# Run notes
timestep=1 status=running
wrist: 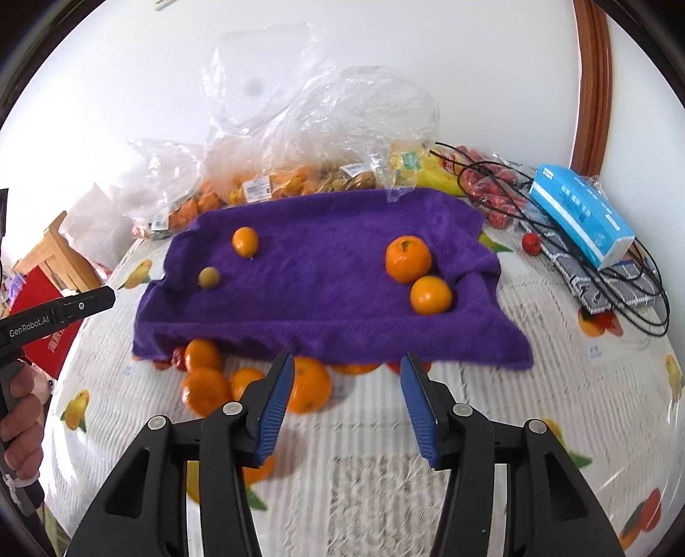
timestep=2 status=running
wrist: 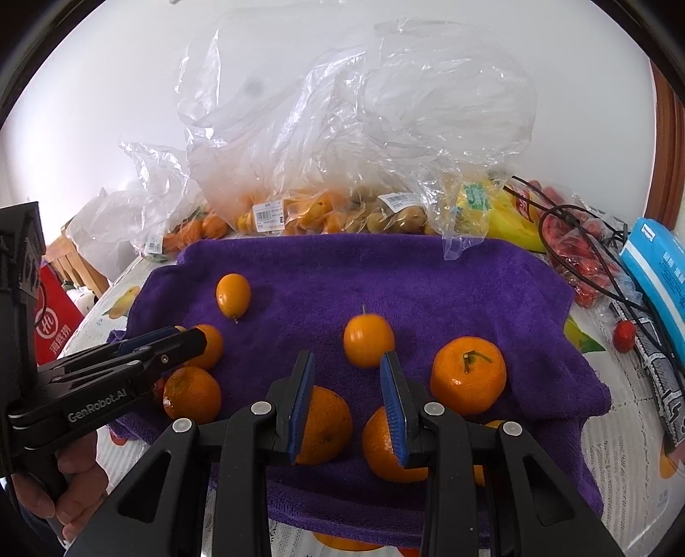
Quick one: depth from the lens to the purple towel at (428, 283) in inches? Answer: approx. 8.5 inches
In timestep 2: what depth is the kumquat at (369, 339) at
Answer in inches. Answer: approx. 6.0 inches
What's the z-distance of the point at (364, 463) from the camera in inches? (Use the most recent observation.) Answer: approx. 4.7 inches
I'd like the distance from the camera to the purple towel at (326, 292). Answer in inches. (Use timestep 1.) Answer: approx. 10.1 inches
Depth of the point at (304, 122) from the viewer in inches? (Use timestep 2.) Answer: approx. 7.9 inches
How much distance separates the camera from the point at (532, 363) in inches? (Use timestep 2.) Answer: approx. 4.8 inches
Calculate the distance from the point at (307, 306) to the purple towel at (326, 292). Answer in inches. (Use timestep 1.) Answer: approx. 0.9 inches
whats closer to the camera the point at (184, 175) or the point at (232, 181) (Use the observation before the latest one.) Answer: the point at (184, 175)
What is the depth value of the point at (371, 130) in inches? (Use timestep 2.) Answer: approx. 7.4 inches
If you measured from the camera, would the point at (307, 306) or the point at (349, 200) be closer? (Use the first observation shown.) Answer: the point at (307, 306)
